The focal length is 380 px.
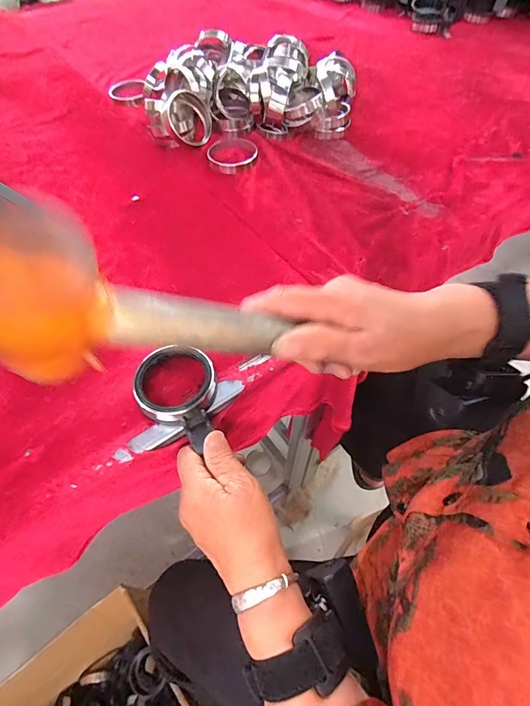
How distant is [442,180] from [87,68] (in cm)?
71.2

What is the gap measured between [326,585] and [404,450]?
224 mm

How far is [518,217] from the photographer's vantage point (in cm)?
52.1

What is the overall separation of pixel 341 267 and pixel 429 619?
1.048 feet

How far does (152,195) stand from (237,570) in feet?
1.51

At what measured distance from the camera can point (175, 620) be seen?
481 millimetres

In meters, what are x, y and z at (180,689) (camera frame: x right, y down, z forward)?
(-0.107, 0.428, 0.480)

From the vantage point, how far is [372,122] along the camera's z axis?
1.981 ft

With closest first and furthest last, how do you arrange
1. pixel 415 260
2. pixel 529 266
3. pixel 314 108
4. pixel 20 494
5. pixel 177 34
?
1. pixel 20 494
2. pixel 415 260
3. pixel 314 108
4. pixel 177 34
5. pixel 529 266

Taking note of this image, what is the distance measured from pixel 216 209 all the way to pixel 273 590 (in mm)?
421

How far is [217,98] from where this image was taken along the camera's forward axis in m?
0.59

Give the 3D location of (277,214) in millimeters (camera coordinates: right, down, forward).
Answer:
(16, -173, 470)

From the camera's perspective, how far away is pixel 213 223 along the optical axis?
47.2cm

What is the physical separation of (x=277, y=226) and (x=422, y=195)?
0.643 ft

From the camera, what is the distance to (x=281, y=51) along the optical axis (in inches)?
21.99

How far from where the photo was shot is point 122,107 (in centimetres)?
63.7

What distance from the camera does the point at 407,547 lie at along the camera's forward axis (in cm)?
26.5

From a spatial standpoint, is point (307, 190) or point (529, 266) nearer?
point (307, 190)

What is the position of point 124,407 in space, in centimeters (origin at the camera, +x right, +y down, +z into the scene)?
(-12.4, 4.8, 33.4)

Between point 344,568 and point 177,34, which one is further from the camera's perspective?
point 177,34

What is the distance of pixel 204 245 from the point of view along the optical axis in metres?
0.45

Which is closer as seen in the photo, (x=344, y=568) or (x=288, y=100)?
(x=344, y=568)

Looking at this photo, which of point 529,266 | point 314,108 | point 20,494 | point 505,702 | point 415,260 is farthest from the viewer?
point 529,266
